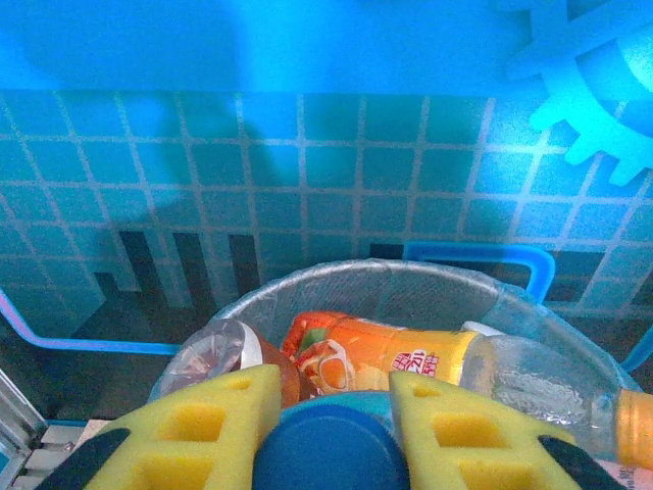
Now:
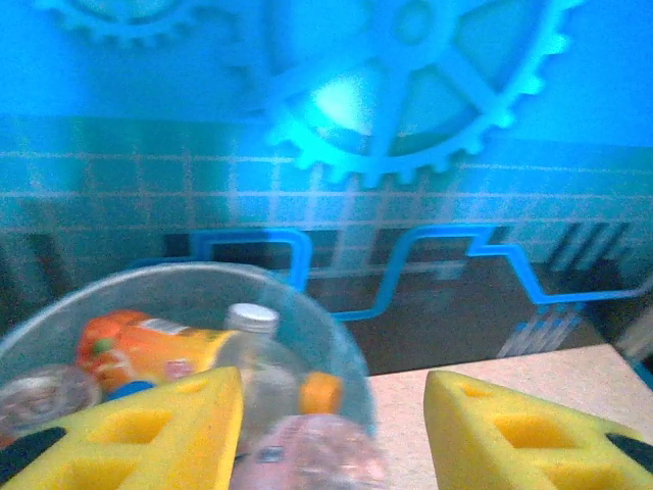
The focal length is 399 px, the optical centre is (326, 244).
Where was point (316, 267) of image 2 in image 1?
[554, 301]
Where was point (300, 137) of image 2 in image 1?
[584, 115]
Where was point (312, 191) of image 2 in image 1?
[580, 196]
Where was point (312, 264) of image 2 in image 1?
[549, 297]
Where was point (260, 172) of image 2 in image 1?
[513, 166]
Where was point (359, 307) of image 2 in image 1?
hidden
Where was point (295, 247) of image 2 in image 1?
[533, 271]
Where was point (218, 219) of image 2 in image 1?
[442, 229]
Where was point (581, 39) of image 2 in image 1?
out of view
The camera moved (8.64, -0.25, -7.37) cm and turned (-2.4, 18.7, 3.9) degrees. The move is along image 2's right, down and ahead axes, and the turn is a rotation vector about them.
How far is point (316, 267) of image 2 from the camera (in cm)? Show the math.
Match in image 1: (554, 301)
Lens distortion: small
With the camera's turn undone = (554, 301) rotated by (2.4, -18.7, -3.9) degrees = (406, 269)
Parallax in x = 406 - 316 = 90 px
Pixels from centre = 406 - 326 = 80 px
Depth = (focal length · move right - pixels from centre · move ahead) / parallax = (399 · 8.64 - 80 · (-7.37)) / 90 = (3447.36 - (-589.6)) / 90 = 4036.96 / 90 = 44.9 cm
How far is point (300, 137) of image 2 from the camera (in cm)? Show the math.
Match in image 1: (584, 115)
Lens distortion: small
With the camera's turn undone = (584, 115) rotated by (2.4, -18.7, -3.9) degrees = (421, 103)
Parallax in x = 421 - 300 = 121 px
Pixels from centre = 421 - 326 = 95 px
Depth = (focal length · move right - pixels from centre · move ahead) / parallax = (399 · 8.64 - 95 · (-7.37)) / 121 = (3447.36 - (-700.15)) / 121 = 4147.51 / 121 = 34.3 cm
